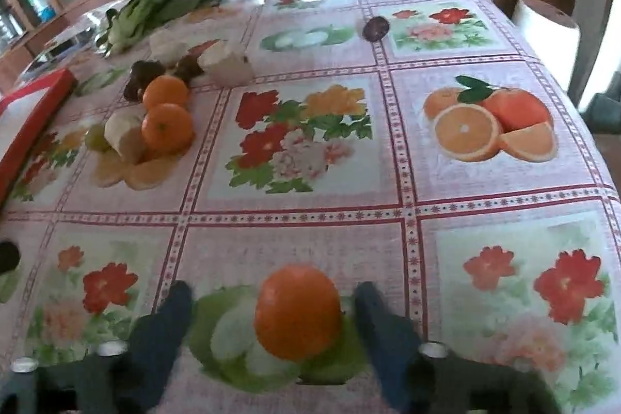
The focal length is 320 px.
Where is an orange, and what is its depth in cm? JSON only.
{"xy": [299, 306], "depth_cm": 10.3}
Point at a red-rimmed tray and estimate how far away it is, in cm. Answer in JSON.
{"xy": [18, 112], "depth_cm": 35.6}
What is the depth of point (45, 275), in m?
0.179
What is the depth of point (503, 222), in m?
0.121
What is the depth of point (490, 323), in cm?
10.1
